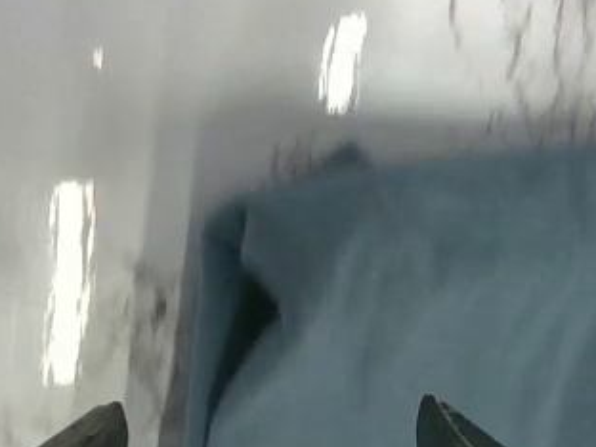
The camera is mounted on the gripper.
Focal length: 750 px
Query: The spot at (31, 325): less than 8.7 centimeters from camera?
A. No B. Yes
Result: A
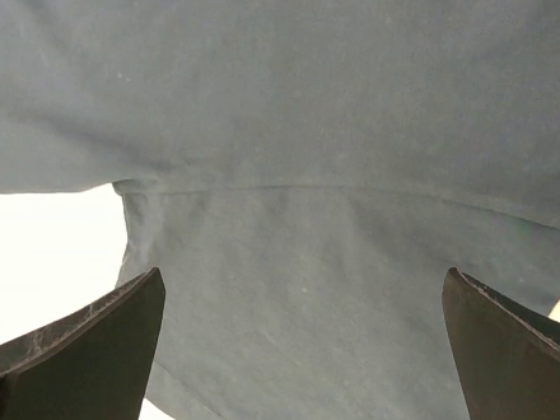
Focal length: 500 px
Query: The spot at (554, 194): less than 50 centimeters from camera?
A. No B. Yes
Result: B
